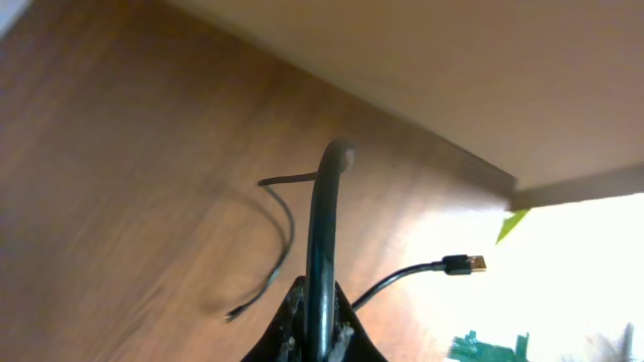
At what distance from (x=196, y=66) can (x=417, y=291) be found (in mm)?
467

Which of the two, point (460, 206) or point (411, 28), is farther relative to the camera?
point (460, 206)

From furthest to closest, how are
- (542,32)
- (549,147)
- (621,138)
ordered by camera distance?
1. (549,147)
2. (621,138)
3. (542,32)

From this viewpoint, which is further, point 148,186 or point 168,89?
point 168,89

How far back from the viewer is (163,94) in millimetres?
492

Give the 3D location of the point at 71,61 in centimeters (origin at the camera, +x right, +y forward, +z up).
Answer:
(-37.9, 49.5, 18.0)

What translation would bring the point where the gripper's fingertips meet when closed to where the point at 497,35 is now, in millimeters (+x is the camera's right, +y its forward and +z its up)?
(161, 197, 164)

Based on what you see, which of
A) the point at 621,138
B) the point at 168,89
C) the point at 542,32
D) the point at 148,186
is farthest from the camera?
the point at 168,89

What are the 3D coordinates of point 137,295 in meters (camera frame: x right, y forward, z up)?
(-0.243, 0.433, -0.154)

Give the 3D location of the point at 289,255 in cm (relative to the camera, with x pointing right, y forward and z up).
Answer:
(-4.2, 45.4, -10.6)

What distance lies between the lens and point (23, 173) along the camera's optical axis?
18.01 inches

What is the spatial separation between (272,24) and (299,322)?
0.469 meters

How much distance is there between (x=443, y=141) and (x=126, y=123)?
477 millimetres

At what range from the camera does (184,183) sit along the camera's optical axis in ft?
1.529

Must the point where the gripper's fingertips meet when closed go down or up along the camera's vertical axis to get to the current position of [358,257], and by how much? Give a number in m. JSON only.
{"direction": "down", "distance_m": 0.075}

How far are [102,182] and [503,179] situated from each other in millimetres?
590

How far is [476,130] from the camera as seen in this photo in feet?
1.440

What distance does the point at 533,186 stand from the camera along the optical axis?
1.576ft

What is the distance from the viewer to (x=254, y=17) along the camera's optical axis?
468 millimetres

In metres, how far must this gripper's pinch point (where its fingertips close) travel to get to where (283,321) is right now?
0.028

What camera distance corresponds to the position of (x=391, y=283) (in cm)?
45.4

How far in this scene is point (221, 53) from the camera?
511 millimetres

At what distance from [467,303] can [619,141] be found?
0.265m

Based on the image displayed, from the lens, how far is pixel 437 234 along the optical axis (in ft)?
1.548

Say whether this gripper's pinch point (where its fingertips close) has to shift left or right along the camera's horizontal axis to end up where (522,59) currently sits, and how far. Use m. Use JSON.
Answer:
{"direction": "right", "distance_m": 0.189}

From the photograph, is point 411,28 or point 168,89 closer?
point 411,28

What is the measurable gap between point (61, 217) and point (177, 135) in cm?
19.2
